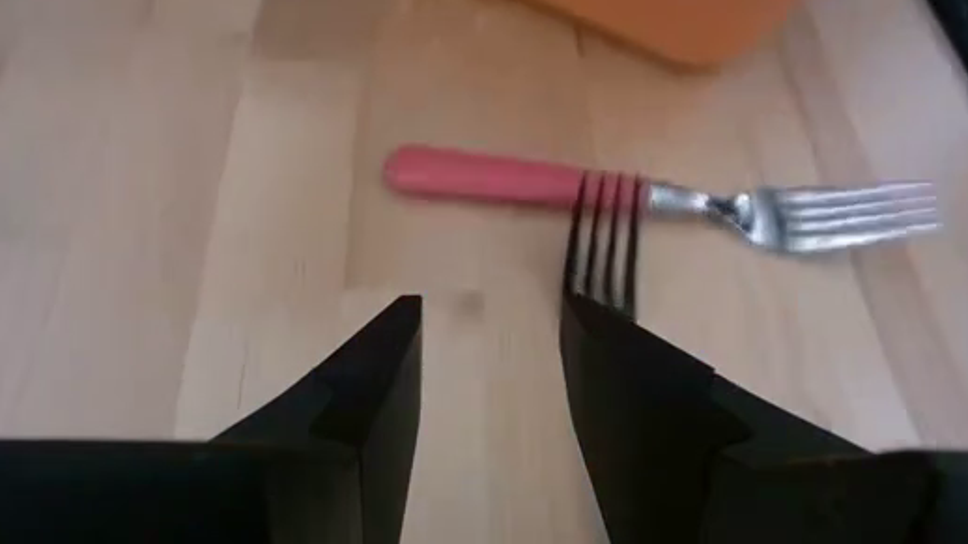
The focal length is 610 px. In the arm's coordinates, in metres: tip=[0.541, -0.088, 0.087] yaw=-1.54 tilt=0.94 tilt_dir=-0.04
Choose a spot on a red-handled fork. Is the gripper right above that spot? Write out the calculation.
Red-handled fork: pixel (653, 195)
Spot straight below the gripper: (440, 436)
Error right in the picture ~ 0.079 m
Error up in the picture ~ 0.086 m
Picture right, in the arm's axes = (cos(yaw), sin(yaw)) = (cos(-1.54), sin(-1.54)) = (0.031, -1.000)
Picture up, in the arm's axes = (-sin(yaw), cos(yaw)) = (1.000, 0.031)
Move = error right * picture right + error up * picture up = 0.079 * (0.031, -1.000) + 0.086 * (1.000, 0.031) = (0.088, -0.076) m
Goal = tip + move = (0.541, -0.088) + (0.088, -0.076) = (0.629, -0.164) m
Distance to move = sqrt(0.088**2 + (-0.076)**2) = 0.116 m
Lined up (within 0.02 m)? 0.116 >= 0.02, so no
